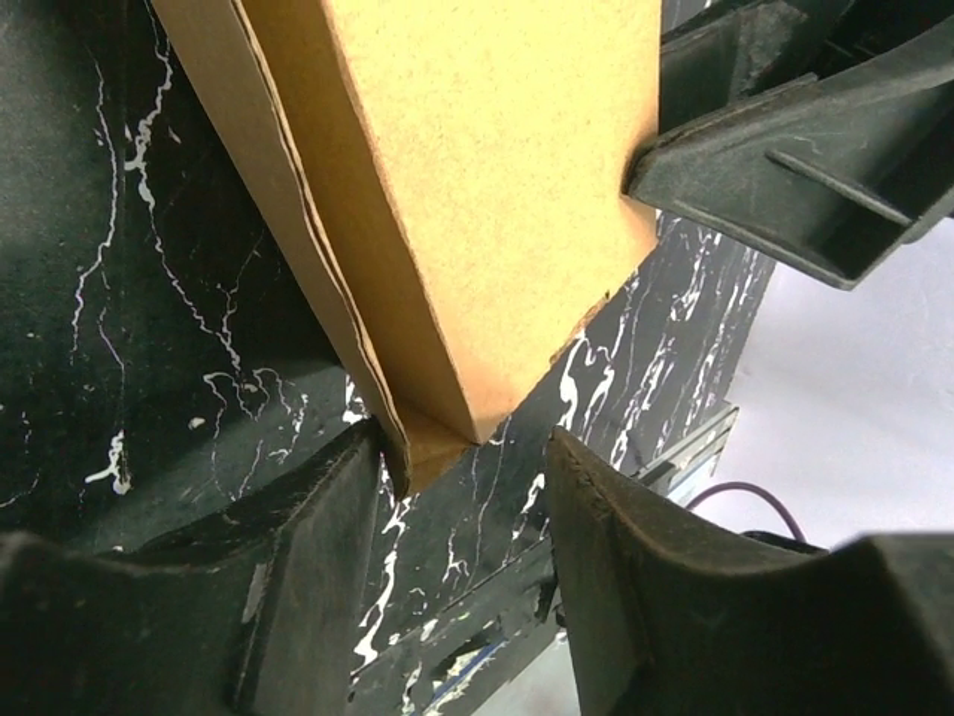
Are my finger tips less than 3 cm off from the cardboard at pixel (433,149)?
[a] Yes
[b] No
b
